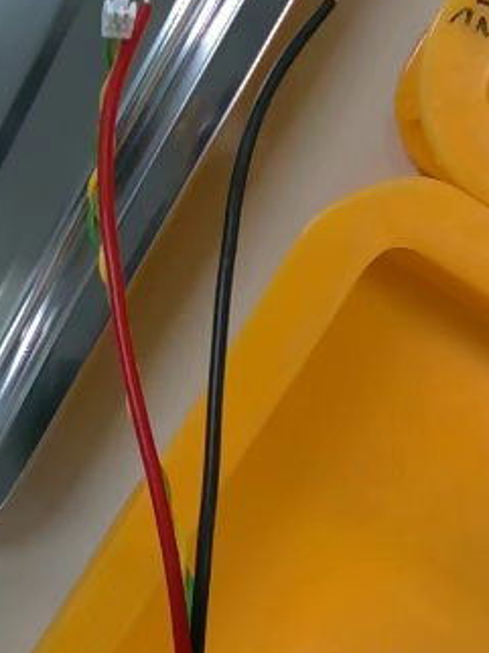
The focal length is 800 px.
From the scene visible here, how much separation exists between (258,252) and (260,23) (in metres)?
0.066

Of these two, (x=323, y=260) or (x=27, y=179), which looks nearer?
(x=323, y=260)

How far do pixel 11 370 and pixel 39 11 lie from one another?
0.341 feet

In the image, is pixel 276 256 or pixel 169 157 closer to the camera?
pixel 169 157

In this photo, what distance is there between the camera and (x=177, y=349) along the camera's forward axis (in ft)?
0.812

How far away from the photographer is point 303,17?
228 mm

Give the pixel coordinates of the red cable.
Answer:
(138, 404)

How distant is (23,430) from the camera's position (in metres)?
0.223

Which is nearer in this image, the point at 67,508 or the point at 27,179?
the point at 27,179

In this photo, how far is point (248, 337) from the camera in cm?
17.9

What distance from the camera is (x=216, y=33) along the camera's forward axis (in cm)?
20.6

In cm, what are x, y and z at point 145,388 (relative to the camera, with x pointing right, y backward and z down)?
(-3.1, -25.0, 2.0)

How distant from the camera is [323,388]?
24.8 cm

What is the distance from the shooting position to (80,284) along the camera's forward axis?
0.710 feet

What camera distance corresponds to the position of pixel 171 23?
0.745 ft

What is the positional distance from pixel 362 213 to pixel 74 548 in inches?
6.12

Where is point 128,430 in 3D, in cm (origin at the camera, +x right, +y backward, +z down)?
(-3.7, -25.3, 3.4)

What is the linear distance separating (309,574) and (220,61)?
6.31 inches
